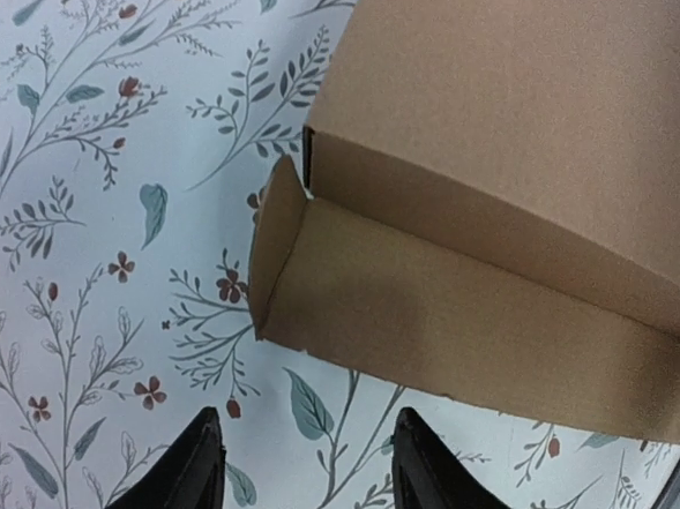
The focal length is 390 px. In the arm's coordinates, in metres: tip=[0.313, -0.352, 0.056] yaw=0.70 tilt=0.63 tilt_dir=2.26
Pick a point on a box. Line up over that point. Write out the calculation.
Box: pixel (480, 252)
Going straight down, the gripper lands at: (308, 386)
Gap right in the picture ≈ 0.067 m
Gap up in the picture ≈ 0.051 m
Picture right, in the arm's axes = (cos(yaw), sin(yaw)) = (cos(0.70), sin(0.70)) = (0.765, 0.644)
Picture up, in the arm's axes = (-sin(yaw), cos(yaw)) = (-0.644, 0.765)
Move = gap right * picture right + gap up * picture up = 0.067 * (0.765, 0.644) + 0.051 * (-0.644, 0.765) = (0.018, 0.082) m
Goal = tip + move = (0.313, -0.352) + (0.018, 0.082) = (0.331, -0.270) m
Distance to move = sqrt(0.018^2 + 0.082^2) = 0.084 m
Lined up already (within 0.02 m)? 0.084 >= 0.02, so no
